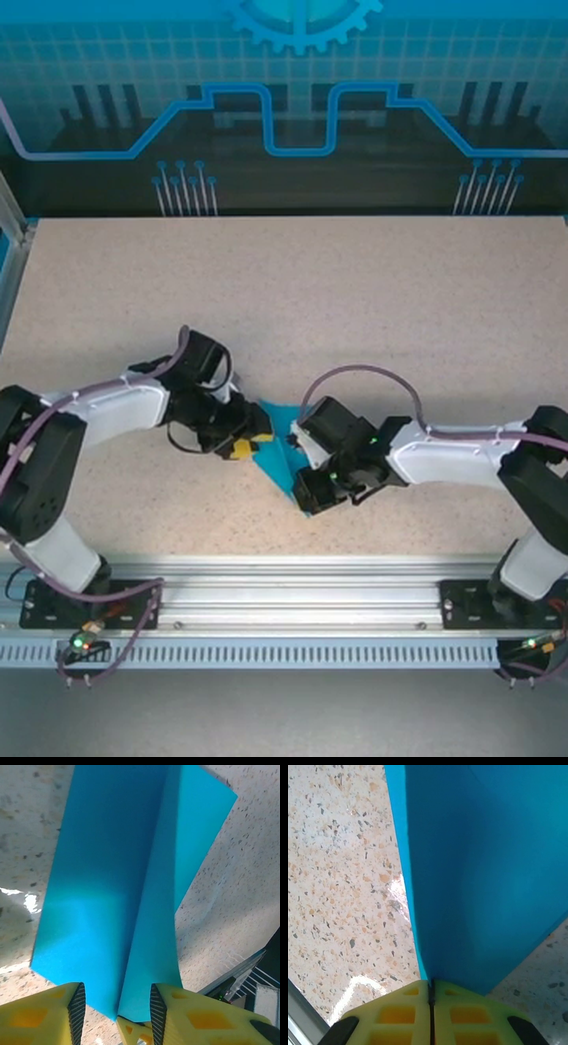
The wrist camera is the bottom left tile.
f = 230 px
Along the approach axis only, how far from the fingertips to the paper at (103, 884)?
0.03 m
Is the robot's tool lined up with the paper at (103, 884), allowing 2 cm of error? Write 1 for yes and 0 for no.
0
